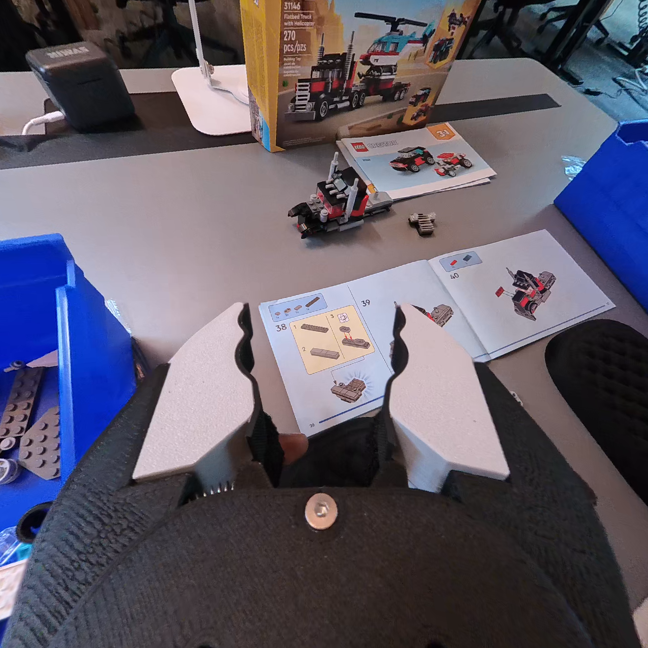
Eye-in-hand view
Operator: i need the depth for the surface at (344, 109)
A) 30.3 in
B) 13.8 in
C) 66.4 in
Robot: B) 13.8 in
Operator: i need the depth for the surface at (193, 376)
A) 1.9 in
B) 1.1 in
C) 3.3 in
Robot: C) 3.3 in
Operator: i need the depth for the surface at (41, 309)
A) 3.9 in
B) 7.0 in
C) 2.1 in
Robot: B) 7.0 in
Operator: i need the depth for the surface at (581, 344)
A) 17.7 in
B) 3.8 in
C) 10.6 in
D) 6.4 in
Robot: C) 10.6 in
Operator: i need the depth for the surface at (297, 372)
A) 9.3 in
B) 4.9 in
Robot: A) 9.3 in
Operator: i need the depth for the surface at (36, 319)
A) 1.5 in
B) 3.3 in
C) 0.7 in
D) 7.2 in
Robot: D) 7.2 in
